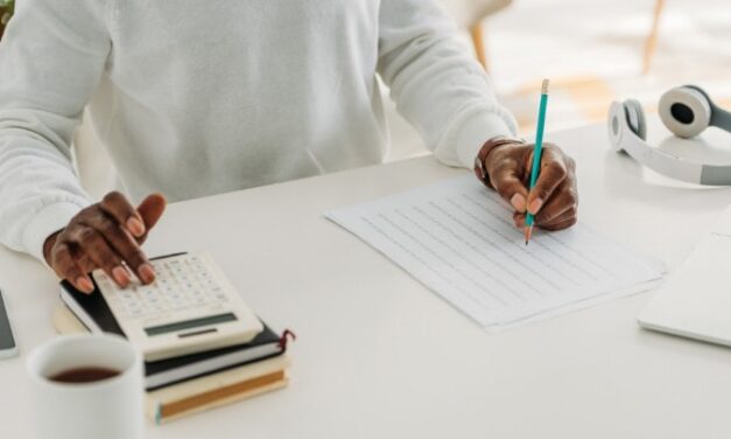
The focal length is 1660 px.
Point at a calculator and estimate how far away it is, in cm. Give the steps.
Position in the image: (180, 308)
Edge pixels: (105, 300), (260, 321)
Size in pixels = √((260 − 105)² + (321 − 300)²) = 156 px
Physical size ≈ 13.5 cm
Depth = focal length × physical size / size in pixels = 1660 × 13.5 / 156 = 143.7 cm
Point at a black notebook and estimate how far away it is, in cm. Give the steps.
Position in the image: (180, 364)
Edge pixels: (61, 299), (282, 353)
Size in pixels = √((282 − 61)² + (353 − 299)²) = 228 px
Physical size ≈ 19.2 cm
Depth = focal length × physical size / size in pixels = 1660 × 19.2 / 228 = 139.8 cm
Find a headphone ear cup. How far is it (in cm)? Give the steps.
Position in the image: (686, 111)
Edge pixels: (660, 97), (709, 124)
Size in pixels = √((709 − 660)² + (124 − 97)²) = 56 px
Physical size ≈ 6.8 cm
Depth = focal length × physical size / size in pixels = 1660 × 6.8 / 56 = 201.6 cm
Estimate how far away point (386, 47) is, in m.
2.07
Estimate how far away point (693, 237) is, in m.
1.72
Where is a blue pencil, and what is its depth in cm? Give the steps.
Position in the image: (538, 153)
Edge pixels: (526, 244), (546, 79)
Size in pixels = √((546 − 526)² + (244 − 79)²) = 166 px
Physical size ≈ 16.9 cm
Depth = focal length × physical size / size in pixels = 1660 × 16.9 / 166 = 169.0 cm
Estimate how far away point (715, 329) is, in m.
1.50
